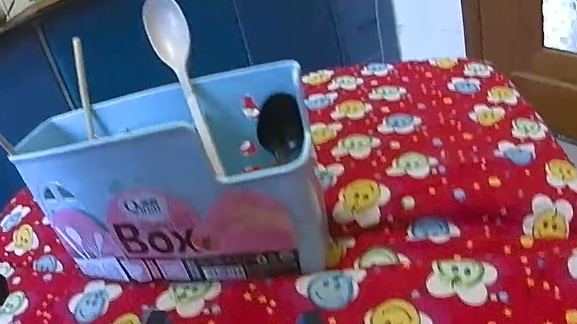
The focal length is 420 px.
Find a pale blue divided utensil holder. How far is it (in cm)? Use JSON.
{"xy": [135, 200], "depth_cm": 23.2}
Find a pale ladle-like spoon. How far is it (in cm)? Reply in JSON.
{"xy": [165, 23], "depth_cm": 24.9}
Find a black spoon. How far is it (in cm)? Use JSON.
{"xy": [282, 136], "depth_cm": 24.1}
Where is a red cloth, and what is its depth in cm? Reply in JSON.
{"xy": [500, 295], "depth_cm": 18.1}
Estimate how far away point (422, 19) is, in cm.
131.0
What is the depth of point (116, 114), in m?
0.272
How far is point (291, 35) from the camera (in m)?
1.096
